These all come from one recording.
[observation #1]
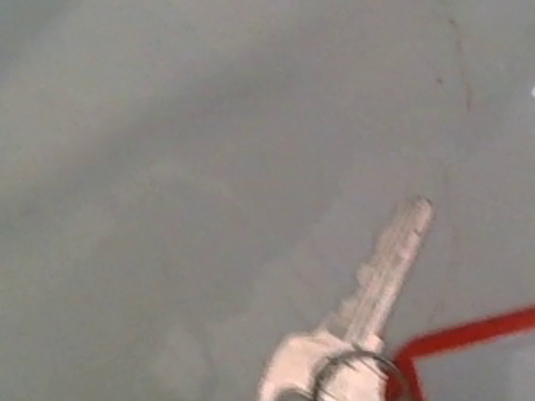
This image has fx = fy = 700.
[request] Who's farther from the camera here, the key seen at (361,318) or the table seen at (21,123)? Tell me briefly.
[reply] The table is more distant.
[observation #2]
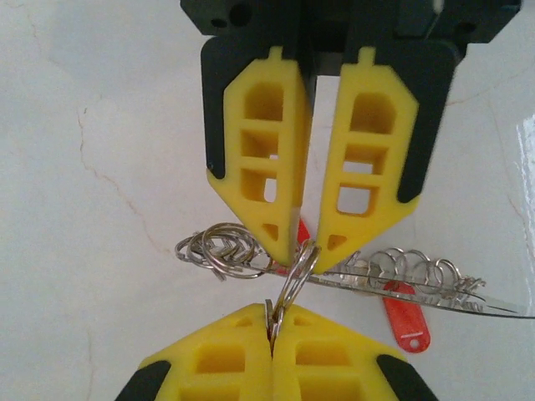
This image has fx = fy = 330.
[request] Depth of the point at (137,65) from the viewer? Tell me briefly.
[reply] Its depth is about 347 millimeters.
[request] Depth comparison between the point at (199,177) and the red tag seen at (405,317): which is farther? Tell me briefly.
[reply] The point at (199,177), I'd say.
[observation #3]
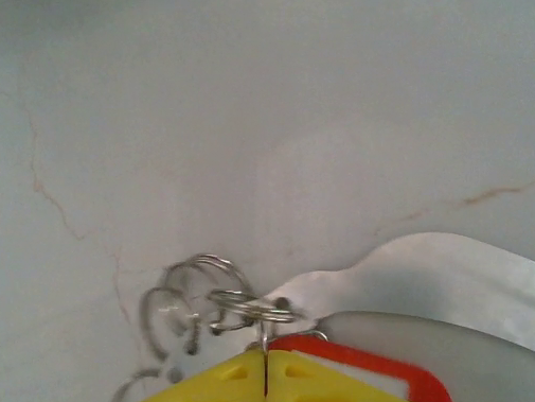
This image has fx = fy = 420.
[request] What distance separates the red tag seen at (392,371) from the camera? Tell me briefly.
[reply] Maybe 101 millimeters.
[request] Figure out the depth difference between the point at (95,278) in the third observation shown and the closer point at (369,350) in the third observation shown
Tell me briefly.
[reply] by 28 millimeters
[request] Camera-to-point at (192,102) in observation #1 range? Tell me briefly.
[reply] Maybe 156 millimeters.
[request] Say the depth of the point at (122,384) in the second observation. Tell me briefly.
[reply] About 279 millimeters from the camera.
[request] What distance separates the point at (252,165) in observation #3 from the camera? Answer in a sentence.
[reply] The camera is 127 millimeters from the point at (252,165) in observation #3.
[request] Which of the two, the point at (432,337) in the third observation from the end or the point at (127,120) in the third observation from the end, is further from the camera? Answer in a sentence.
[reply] The point at (127,120) in the third observation from the end is the more distant one.
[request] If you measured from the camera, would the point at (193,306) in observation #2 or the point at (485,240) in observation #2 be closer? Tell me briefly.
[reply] The point at (485,240) in observation #2 is closest.
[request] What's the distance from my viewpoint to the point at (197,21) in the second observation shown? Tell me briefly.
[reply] It's roughly 105 millimeters from the lens.
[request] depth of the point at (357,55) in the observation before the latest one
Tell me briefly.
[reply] Its depth is about 79 millimeters.
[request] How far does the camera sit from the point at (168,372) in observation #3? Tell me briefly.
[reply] 120 millimeters or so.
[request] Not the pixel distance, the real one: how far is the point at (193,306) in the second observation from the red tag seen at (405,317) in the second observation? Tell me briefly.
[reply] Approximately 164 millimeters.
